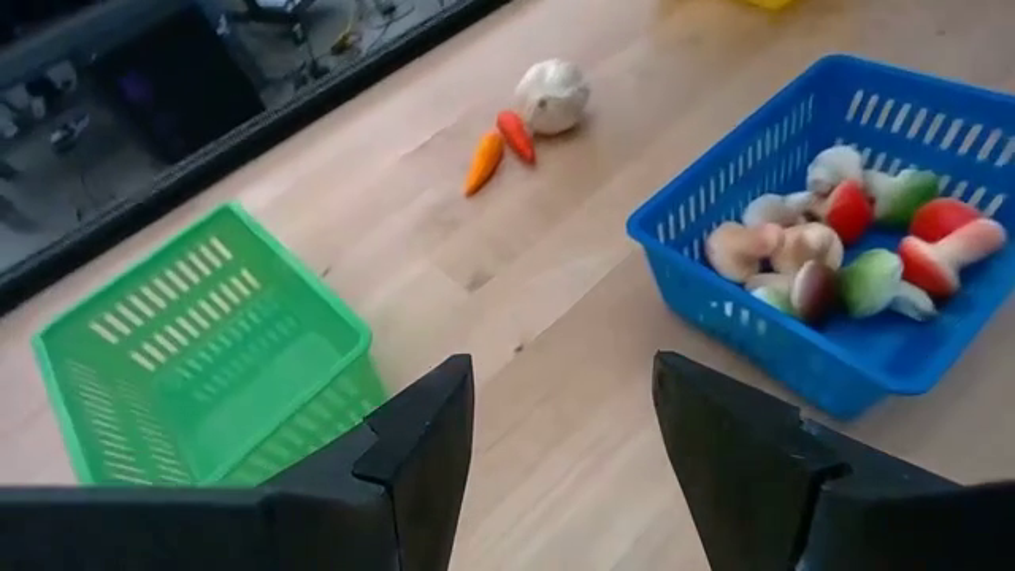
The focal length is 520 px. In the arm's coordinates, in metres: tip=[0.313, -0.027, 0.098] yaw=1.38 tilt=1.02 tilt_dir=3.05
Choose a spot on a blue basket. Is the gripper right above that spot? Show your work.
Blue basket: pixel (922, 121)
Spot straight below the gripper: (585, 518)
Offset right in the picture ≈ 0.167 m
Offset up in the picture ≈ 0.151 m
Picture right, in the arm's axes = (cos(yaw), sin(yaw)) = (cos(1.38), sin(1.38)) = (0.190, 0.982)
Picture up, in the arm's axes = (-sin(yaw), cos(yaw)) = (-0.982, 0.190)
Move = offset right * picture right + offset up * picture up = 0.167 * (0.190, 0.982) + 0.151 * (-0.982, 0.190) = (-0.117, 0.193) m
Goal = tip + move = (0.313, -0.027) + (-0.117, 0.193) = (0.196, 0.166) m
Distance to move = sqrt((-0.117)^2 + 0.193^2) = 0.226 m
Lined up (within 0.02 m)? 0.226 >= 0.02, so no
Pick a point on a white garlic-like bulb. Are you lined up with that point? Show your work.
White garlic-like bulb: pixel (551, 92)
Spot straight below the gripper: (585, 518)
Offset right in the picture ≈ 0.001 m
Offset up in the picture ≈ 0.245 m
Picture right, in the arm's axes = (cos(yaw), sin(yaw)) = (cos(1.38), sin(1.38)) = (0.190, 0.982)
Picture up, in the arm's axes = (-sin(yaw), cos(yaw)) = (-0.982, 0.190)
Move = offset right * picture right + offset up * picture up = 0.001 * (0.190, 0.982) + 0.245 * (-0.982, 0.190) = (-0.240, 0.048) m
Goal = tip + move = (0.313, -0.027) + (-0.240, 0.048) = (0.073, 0.021) m
Distance to move = sqrt((-0.240)^2 + 0.048^2) = 0.245 m
Lined up (within 0.02 m)? 0.245 >= 0.02, so no
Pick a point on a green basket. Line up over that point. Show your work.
Green basket: pixel (210, 375)
Spot straight below the gripper: (585, 518)
Offset right in the picture ≈ -0.201 m
Offset up in the picture ≈ 0.085 m
Picture right, in the arm's axes = (cos(yaw), sin(yaw)) = (cos(1.38), sin(1.38)) = (0.190, 0.982)
Picture up, in the arm's axes = (-sin(yaw), cos(yaw)) = (-0.982, 0.190)
Move = offset right * picture right + offset up * picture up = -0.201 * (0.190, 0.982) + 0.085 * (-0.982, 0.190) = (-0.122, -0.181) m
Goal = tip + move = (0.313, -0.027) + (-0.122, -0.181) = (0.191, -0.208) m
Distance to move = sqrt((-0.122)^2 + (-0.181)^2) = 0.218 m
Lined up already (within 0.02 m)? 0.218 >= 0.02, so no
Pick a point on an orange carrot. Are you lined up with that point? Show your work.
Orange carrot: pixel (487, 156)
Spot straight below the gripper: (585, 518)
Offset right in the picture ≈ -0.045 m
Offset up in the picture ≈ 0.223 m
Picture right, in the arm's axes = (cos(yaw), sin(yaw)) = (cos(1.38), sin(1.38)) = (0.190, 0.982)
Picture up, in the arm's axes = (-sin(yaw), cos(yaw)) = (-0.982, 0.190)
Move = offset right * picture right + offset up * picture up = -0.045 * (0.190, 0.982) + 0.223 * (-0.982, 0.190) = (-0.228, -0.002) m
Goal = tip + move = (0.313, -0.027) + (-0.228, -0.002) = (0.085, -0.029) m
Distance to move = sqrt((-0.228)^2 + (-0.002)^2) = 0.228 m
Lined up (within 0.02 m)? 0.228 >= 0.02, so no
